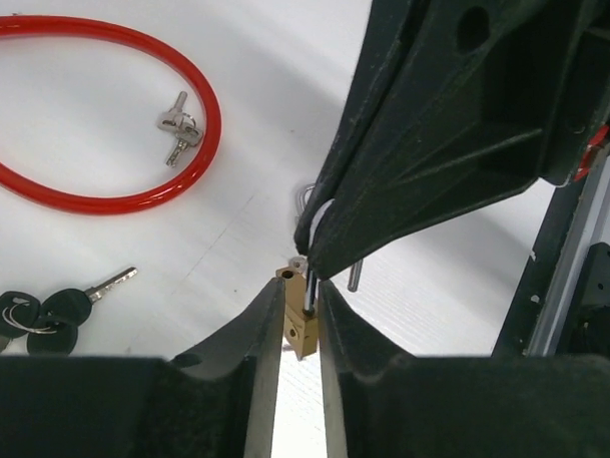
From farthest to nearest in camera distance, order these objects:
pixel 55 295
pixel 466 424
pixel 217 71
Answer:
pixel 217 71
pixel 55 295
pixel 466 424

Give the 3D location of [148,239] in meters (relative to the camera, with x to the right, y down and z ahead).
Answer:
(-0.114, 0.007, 0.285)

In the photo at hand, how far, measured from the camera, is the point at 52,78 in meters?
0.31

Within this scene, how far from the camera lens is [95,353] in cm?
25.2

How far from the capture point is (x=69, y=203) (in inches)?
10.67

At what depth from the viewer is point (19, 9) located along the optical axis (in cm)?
32.1

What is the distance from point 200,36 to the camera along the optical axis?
0.36 meters

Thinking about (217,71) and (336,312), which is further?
(217,71)

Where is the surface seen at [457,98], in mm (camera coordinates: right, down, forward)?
(41, -35, 103)

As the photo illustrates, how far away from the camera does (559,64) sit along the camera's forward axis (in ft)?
0.31

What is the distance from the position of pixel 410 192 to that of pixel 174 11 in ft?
1.11

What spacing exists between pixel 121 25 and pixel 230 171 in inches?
6.49

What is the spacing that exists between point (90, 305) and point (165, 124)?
0.15 metres

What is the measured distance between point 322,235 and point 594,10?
0.09m

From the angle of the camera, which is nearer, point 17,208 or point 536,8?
point 536,8

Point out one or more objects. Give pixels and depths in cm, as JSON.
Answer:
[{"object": "held padlock", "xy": [305, 337], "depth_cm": 15.4}]

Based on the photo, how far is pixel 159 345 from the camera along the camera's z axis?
0.26 m

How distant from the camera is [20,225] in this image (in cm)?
26.6
